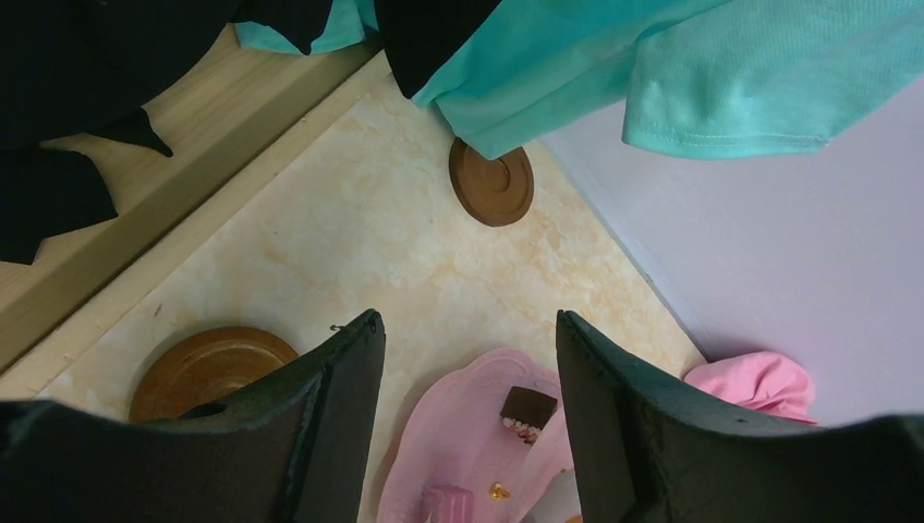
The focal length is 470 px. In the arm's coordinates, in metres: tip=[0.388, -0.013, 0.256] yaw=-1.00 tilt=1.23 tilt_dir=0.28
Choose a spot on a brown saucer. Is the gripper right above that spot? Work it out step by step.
Brown saucer: pixel (219, 360)
Going straight down, the gripper lands at: (261, 356)
Gap right in the picture ≈ -0.026 m
Gap up in the picture ≈ -0.003 m
Picture right, in the arm's axes = (cos(yaw), sin(yaw)) = (cos(-1.00), sin(-1.00)) = (0.540, -0.841)
Picture up, in the arm's axes = (-sin(yaw), cos(yaw)) = (0.841, 0.540)
Move = gap right · picture right + gap up · picture up = -0.026 · (0.540, -0.841) + (-0.003) · (0.841, 0.540) = (-0.017, 0.020) m
New position = tip + move = (0.388, -0.013) + (-0.017, 0.020) = (0.371, 0.007) m
Distance to move = √((-0.017)² + 0.020²) = 0.026 m
Lined up (within 0.02 m)? 0.026 ≥ 0.02, so no
